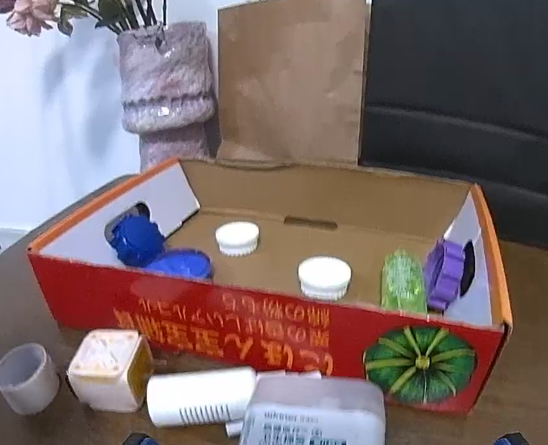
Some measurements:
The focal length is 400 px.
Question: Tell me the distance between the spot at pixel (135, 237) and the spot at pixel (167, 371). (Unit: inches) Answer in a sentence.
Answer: distance from the spot at pixel (135, 237) to the spot at pixel (167, 371) is roughly 5.8 inches

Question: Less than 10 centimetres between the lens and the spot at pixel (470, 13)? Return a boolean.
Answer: False

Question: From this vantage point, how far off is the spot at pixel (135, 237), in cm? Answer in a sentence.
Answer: The estimated depth of the spot at pixel (135, 237) from the camera is 34.4 centimetres.

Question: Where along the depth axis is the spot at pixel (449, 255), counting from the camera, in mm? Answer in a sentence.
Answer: Seen from the camera, the spot at pixel (449, 255) lies at a depth of 255 millimetres.

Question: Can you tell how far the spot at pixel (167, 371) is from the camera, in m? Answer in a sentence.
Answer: The distance from the camera to the spot at pixel (167, 371) is 0.236 metres.

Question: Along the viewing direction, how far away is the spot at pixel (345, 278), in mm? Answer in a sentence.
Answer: Along the camera's viewing axis, the spot at pixel (345, 278) is 293 millimetres out.

